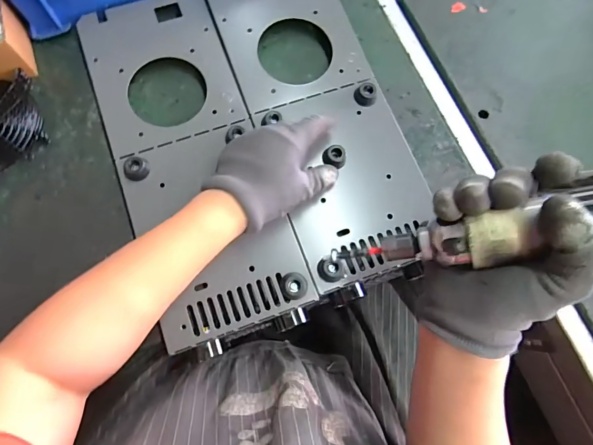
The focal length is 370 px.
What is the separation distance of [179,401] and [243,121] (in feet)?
0.941

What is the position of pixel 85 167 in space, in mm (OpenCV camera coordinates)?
(-231, -60, 382)

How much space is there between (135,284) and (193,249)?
2.02 inches

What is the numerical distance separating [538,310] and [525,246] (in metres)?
0.037

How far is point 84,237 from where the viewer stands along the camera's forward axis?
1.200 ft

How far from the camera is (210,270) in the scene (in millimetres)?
352

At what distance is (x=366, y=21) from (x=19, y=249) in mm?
475

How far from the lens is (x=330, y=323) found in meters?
0.529

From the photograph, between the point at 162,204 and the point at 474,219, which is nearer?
the point at 474,219

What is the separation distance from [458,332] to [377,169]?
0.196 m

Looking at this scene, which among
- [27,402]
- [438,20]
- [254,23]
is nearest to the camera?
[27,402]

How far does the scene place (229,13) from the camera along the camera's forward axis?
1.388ft

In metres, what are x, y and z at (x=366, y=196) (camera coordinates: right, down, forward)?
(0.072, -0.027, 0.394)

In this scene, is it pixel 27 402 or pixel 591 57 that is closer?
pixel 27 402

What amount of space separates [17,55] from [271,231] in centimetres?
32.8

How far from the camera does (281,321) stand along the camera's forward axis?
0.363 meters

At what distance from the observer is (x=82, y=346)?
0.830ft

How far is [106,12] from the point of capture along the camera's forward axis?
407 millimetres

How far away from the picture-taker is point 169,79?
1.346ft

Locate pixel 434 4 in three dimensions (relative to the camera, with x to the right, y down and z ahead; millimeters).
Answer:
(169, -272, 472)

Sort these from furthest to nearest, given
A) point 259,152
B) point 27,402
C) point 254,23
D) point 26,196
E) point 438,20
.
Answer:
point 438,20, point 254,23, point 26,196, point 259,152, point 27,402

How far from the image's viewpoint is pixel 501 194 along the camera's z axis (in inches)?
9.06

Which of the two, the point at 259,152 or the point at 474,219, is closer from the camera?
the point at 474,219
